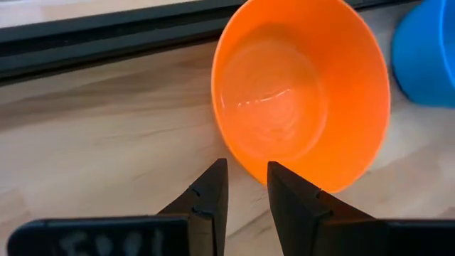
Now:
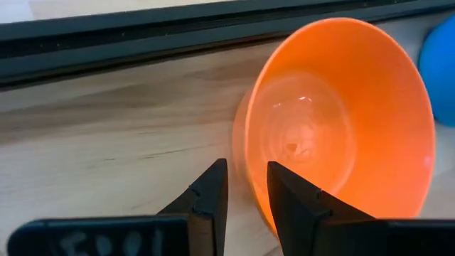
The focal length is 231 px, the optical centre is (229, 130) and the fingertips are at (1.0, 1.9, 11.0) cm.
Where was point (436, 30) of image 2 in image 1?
[407, 18]
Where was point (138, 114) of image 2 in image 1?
[133, 99]
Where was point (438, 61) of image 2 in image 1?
[407, 45]
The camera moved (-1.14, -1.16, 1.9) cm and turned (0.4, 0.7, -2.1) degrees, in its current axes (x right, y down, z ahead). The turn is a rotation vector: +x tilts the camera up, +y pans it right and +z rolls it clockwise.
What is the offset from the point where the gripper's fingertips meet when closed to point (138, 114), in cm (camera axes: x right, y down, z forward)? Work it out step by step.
Same point in image 1: (133, 99)
Lens distortion: small
With the camera's turn undone = (133, 99) rotated by (-0.4, -0.7, 2.1) degrees = (131, 97)
Shift in y = 97 - 114 = -17 px
Pixels from centre = 97 - 130 = -33 px
Depth = (focal length × move down - pixels from centre × move ahead) / shift = (231 × (-1.16) - (-33) × 1.9) / (-17) = (-267.96 - (-62.7)) / (-17) = -205.26 / (-17) = 12.1 cm
Right of the camera = (x - centre x) × depth / focal length = (138 - 229) × 12.1 / 231 = -4.8 cm
Down from the camera = (y - centre y) × depth / focal length = (114 - 130) × 12.1 / 231 = -0.8 cm
From the fingertips = (right, down, depth) - fingertips = (-4.8, -0.8, 12.1) - (1.0, 1.9, 11.0) = (-5.8, -2.7, 1.1) cm
Is that point where the fingertips would close? no
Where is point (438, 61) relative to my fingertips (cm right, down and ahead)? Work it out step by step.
Same point in image 1: (407, 45)
Lens distortion: small
With the camera's turn undone = (407, 45) rotated by (-0.4, -0.7, 2.1) degrees = (405, 54)
Shift in x = 405 - 438 = -33 px
Pixels from centre = 405 - 229 = 176 px
Depth = (focal length × move right - pixels from centre × move ahead) / shift = (231 × (-1.14) - 176 × 1.9) / (-33) = (-263.34 - 334.4) / (-33) = -597.74 / (-33) = 18.1 cm
Right of the camera ≈ 16.6 cm
Down from the camera ≈ -5.4 cm
From the fingertips = (right, down, depth) - fingertips = (16.6, -5.4, 18.1) - (1.0, 1.9, 11.0) = (15.6, -7.3, 7.1) cm
Is that point where the fingertips would close? no
